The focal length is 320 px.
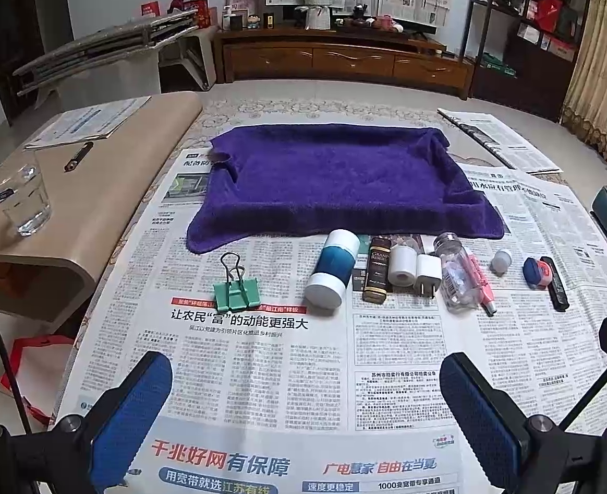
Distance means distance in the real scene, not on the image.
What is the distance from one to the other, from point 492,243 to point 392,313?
0.18 meters

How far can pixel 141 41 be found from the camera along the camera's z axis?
1009 mm

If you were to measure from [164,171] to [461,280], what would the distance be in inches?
17.34

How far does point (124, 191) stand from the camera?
37.6cm

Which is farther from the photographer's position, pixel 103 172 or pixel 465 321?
pixel 103 172

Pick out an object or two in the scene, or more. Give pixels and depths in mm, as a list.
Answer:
- newspaper-covered worktop (259, 371): 251 mm
- purple towel (343, 183): 427 mm

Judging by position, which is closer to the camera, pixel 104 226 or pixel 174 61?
pixel 104 226

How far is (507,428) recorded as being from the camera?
60 millimetres

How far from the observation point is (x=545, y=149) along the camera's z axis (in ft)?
5.26

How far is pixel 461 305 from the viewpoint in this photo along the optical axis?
29.7cm

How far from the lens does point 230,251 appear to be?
34.4 centimetres

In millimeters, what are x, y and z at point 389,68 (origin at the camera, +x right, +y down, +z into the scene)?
(586, -1234, 1906)

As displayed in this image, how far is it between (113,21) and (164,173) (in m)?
2.58

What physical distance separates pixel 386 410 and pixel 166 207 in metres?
0.35

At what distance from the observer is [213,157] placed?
0.48 m

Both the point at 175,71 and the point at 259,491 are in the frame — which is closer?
the point at 259,491

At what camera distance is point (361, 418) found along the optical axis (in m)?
0.22

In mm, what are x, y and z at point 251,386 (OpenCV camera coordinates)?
(-43, 112, 240)
